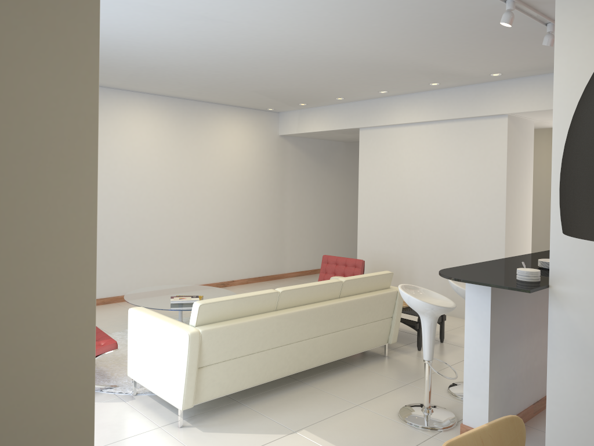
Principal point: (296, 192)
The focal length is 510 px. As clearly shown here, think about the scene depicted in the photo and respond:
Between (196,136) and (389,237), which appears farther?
(196,136)

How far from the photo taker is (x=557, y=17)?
310 centimetres

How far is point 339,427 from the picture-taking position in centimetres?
381

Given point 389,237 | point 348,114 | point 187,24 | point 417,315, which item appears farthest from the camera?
point 348,114

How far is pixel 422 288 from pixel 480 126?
3.50 m

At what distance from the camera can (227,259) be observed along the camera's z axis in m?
9.05

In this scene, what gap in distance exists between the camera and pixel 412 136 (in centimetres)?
770

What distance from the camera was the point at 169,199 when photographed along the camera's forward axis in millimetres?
8255

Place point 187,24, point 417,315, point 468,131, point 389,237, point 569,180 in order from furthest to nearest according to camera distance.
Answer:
1. point 389,237
2. point 468,131
3. point 417,315
4. point 187,24
5. point 569,180

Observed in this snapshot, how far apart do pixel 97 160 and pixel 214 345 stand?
2.49 m

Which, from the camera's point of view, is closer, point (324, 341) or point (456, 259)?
point (324, 341)

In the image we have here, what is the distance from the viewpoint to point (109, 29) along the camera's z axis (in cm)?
472

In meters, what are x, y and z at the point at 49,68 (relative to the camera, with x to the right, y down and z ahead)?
(-0.73, -0.37, 1.52)

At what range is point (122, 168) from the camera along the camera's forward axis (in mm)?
7713

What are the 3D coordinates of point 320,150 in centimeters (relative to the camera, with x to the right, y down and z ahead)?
(48, -86, 1059)

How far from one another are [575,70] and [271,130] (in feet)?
23.0

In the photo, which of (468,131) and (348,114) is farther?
(348,114)

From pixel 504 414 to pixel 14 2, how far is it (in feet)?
12.8

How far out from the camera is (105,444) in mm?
3503

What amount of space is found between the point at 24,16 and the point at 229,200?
25.0ft

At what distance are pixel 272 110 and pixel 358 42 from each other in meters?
4.64

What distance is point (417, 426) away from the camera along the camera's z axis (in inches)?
150

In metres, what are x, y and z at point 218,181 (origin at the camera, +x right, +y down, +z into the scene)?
(-1.35, -0.19, 8.90)
